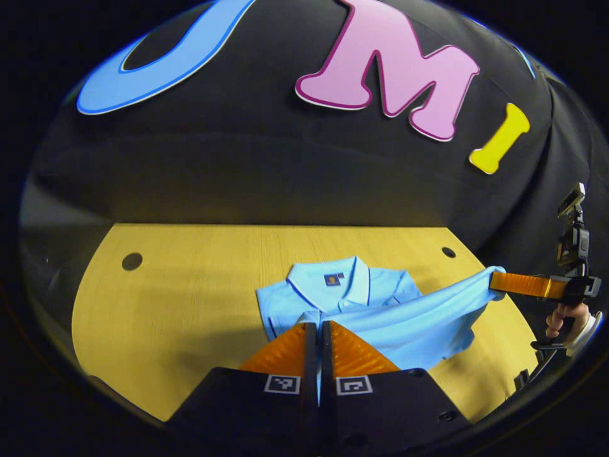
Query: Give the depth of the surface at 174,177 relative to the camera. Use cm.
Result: The camera is 29.5 centimetres from the surface at 174,177.
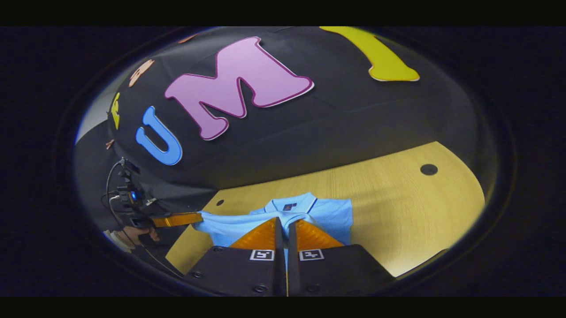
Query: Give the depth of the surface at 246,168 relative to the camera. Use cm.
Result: The camera is 52.2 centimetres from the surface at 246,168.
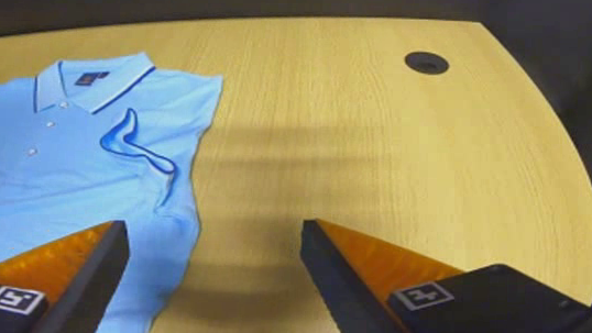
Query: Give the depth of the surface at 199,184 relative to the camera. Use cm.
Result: The camera is 28.8 centimetres from the surface at 199,184.
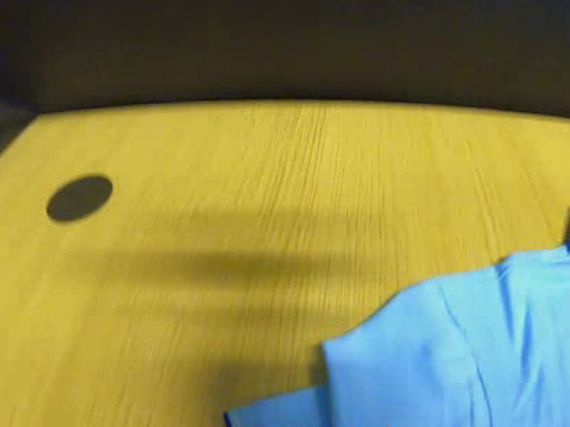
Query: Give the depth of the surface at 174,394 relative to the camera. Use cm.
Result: The camera is 19.3 centimetres from the surface at 174,394.
